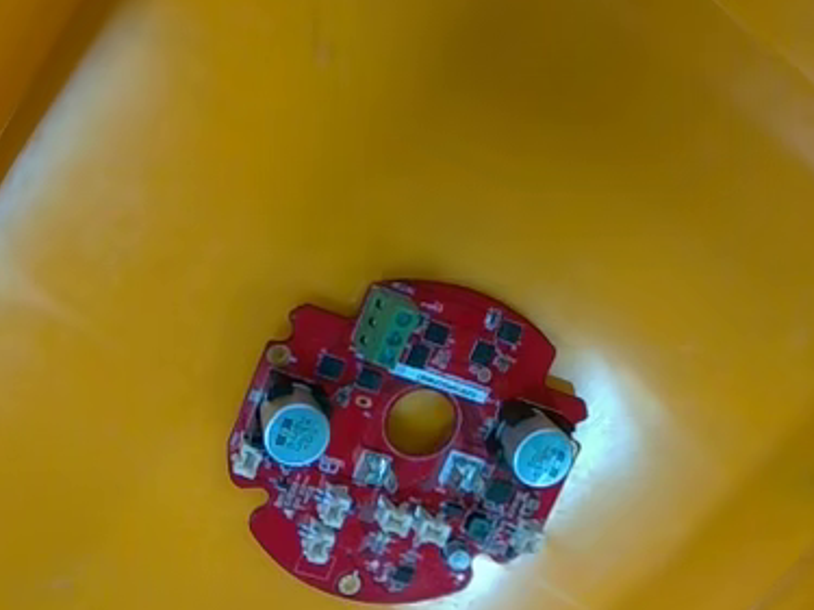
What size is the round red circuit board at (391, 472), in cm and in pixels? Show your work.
Real size ≈ 9.0 cm
Opposite edges: (342, 596), (464, 289)
Size in the image = √((464 − 342)² + (596 − 289)²) = 330 px
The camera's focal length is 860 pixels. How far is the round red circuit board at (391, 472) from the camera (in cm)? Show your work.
Depth = focal length × real size ÷ size in the image = 860 × 9.0 ÷ 330 = 23.5 cm
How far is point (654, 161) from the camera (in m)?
0.210
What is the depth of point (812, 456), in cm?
24.8
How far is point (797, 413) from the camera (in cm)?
24.1
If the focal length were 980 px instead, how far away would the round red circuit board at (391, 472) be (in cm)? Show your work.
Depth = focal length × real size ÷ size in the image = 980 × 9.0 ÷ 330 = 26.7 cm
